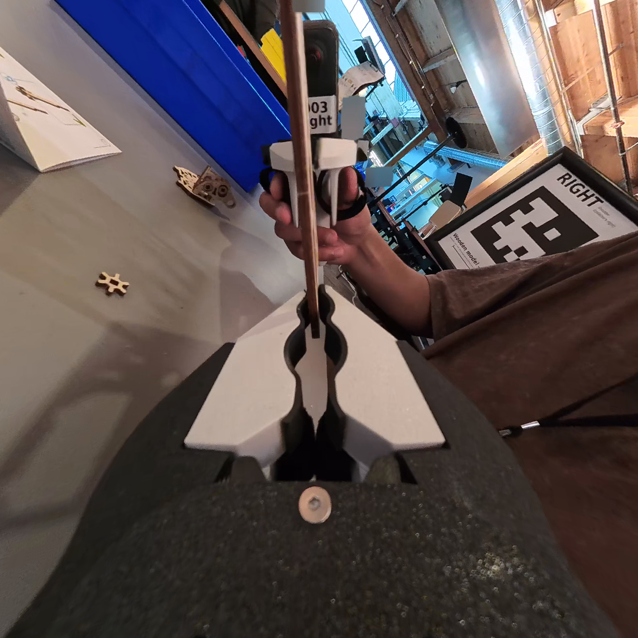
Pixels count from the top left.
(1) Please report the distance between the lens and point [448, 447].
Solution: 2.5in
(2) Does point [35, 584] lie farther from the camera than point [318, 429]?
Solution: No
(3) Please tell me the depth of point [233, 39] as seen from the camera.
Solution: 53.9in
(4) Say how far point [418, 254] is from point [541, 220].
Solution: 73.3in
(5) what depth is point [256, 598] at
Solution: 1.6in
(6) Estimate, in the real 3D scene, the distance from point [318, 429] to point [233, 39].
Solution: 76.9in
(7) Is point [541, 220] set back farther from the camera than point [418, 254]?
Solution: No
